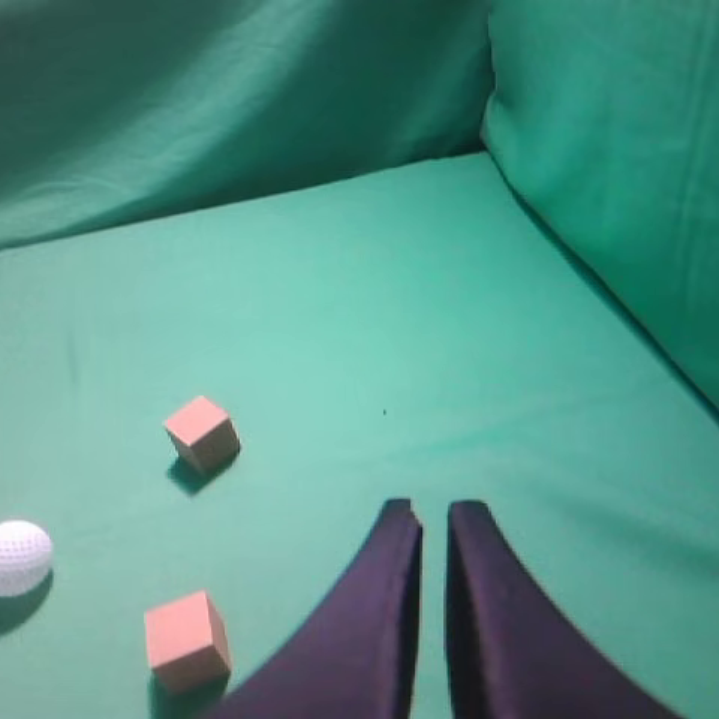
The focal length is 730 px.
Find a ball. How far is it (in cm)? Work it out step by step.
Location: (12, 556)
Opposite edges: (11, 520), (11, 596)
Size in pixels = 596 - 520 = 76 px
Physical size ≈ 4.0 cm
Distance from the camera = focal length · physical size / size in pixels = 730 · 4.0 / 76 = 38.4 cm
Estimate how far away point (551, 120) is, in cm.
59.3
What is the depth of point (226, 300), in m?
0.605
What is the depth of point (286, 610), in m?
0.390
